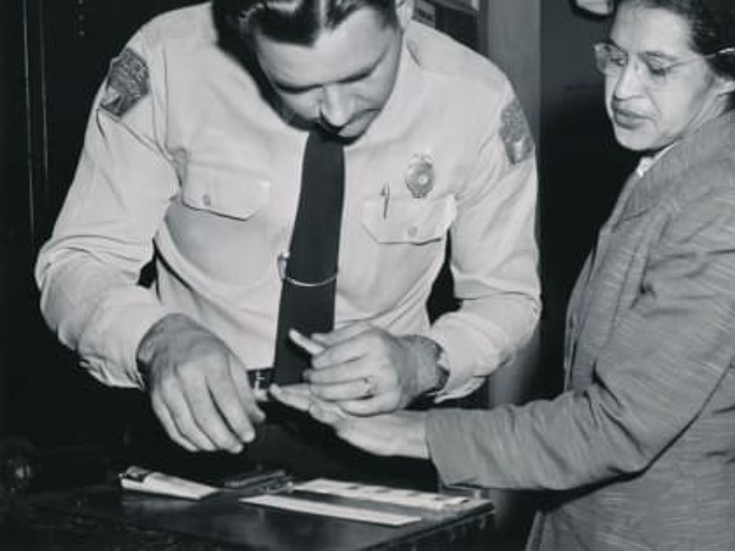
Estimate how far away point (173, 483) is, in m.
1.387
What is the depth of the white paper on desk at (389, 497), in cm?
135.3
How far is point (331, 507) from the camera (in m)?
1.285
